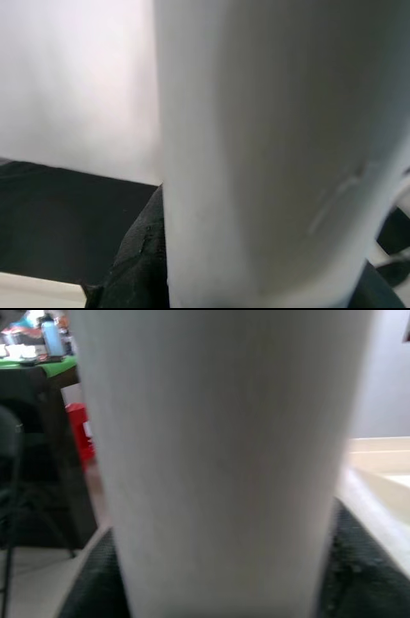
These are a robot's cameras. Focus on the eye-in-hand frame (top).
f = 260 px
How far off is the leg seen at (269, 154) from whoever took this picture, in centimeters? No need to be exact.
approx. 13 centimeters
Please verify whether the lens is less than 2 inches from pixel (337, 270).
nope
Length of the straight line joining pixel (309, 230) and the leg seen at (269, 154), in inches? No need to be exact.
approx. 2 inches
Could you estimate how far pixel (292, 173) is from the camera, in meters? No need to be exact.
approx. 0.11 meters
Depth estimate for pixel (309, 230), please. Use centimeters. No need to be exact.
approx. 9 centimeters
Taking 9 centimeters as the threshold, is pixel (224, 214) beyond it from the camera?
yep
